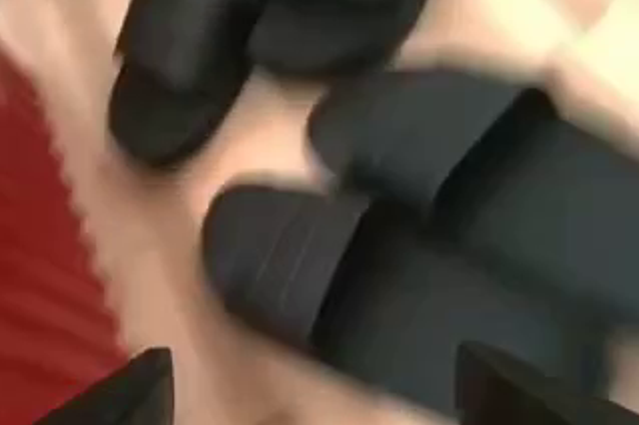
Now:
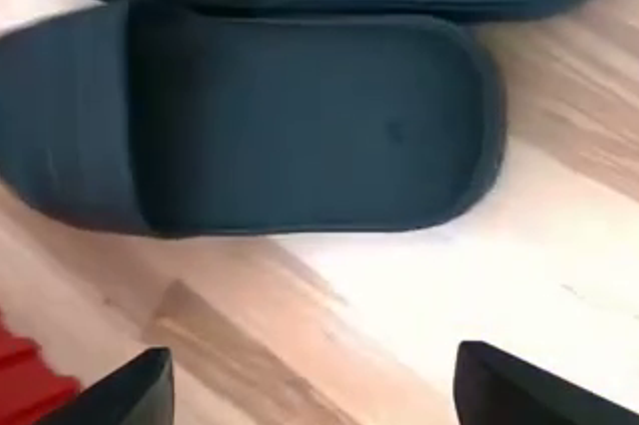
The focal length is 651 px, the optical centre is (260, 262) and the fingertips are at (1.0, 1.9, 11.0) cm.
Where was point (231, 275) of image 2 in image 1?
[337, 418]
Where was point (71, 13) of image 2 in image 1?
[322, 193]
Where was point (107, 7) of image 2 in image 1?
[350, 198]
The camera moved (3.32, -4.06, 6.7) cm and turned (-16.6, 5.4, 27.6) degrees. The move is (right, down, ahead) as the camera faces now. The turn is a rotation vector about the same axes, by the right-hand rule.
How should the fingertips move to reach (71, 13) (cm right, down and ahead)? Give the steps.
Same point in image 1: (322, 193)
Lens distortion: small
Without the rotation = (322, 193) rotated by (16.6, -5.4, -27.6) degrees = (176, -10)
Disparity in x = 176 - 71 = 105 px
Pixels from centre = 176 - 260 = -84 px
Depth = (focal length * move right - pixels from centre * move ahead) / disparity = (651 * 3.32 - (-84) * 6.7) / 105 = (2161.32 - (-562.8)) / 105 = 2724.12 / 105 = 25.9 cm
Right of the camera = (x - centre x) * depth / focal length = (71 - 260) * 25.9 / 651 = -7.5 cm
Down from the camera = (y - centre y) * depth / focal length = (13 - 262) * 25.9 / 651 = -9.9 cm
Offset = (right, down, depth) - fingertips = (-7.5, -9.9, 25.9) - (1.0, 1.9, 11.0) = (-8.5, -11.8, 14.9) cm
Is that point where the fingertips would close? no
